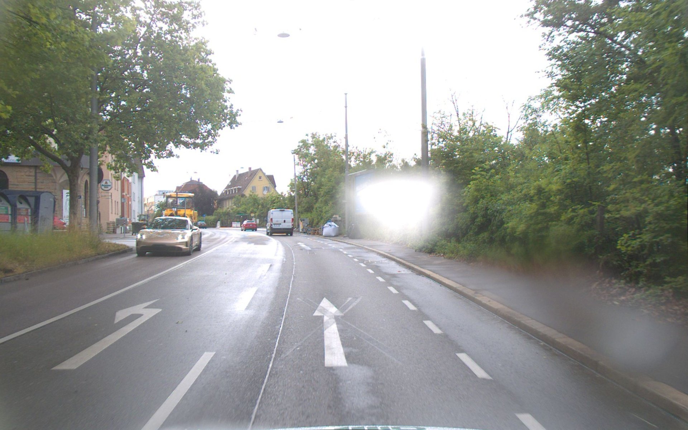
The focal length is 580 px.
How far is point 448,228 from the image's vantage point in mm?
20773

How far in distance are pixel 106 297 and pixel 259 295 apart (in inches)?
114

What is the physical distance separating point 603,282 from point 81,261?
14647mm

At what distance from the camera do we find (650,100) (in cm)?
1063

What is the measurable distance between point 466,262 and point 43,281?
1092cm

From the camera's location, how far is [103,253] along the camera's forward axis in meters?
19.7

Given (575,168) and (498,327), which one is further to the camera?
(575,168)

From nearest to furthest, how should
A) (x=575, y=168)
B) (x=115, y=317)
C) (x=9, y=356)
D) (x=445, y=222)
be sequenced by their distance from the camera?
(x=9, y=356) < (x=115, y=317) < (x=575, y=168) < (x=445, y=222)

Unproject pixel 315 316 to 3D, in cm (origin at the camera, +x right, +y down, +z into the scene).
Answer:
(-51, 151, 878)

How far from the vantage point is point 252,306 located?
9.97 m

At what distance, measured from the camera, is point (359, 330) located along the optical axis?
309 inches

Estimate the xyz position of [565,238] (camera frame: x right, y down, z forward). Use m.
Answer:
(4.16, 0.49, 11.15)

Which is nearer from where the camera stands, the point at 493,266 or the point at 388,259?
the point at 493,266

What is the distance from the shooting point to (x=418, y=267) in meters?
15.6

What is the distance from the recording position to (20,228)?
58.9 ft

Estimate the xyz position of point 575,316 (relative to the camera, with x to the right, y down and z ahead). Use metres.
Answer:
(3.05, 1.36, 7.83)

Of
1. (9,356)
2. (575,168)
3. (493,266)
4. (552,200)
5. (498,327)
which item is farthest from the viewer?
(493,266)

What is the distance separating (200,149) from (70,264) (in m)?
9.30

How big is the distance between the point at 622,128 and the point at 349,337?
6.73 meters

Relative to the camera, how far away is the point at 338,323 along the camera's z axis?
26.8 ft

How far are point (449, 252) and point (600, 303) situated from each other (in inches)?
384

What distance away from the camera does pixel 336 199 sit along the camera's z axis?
52470mm

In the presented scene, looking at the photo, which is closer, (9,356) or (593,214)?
(9,356)
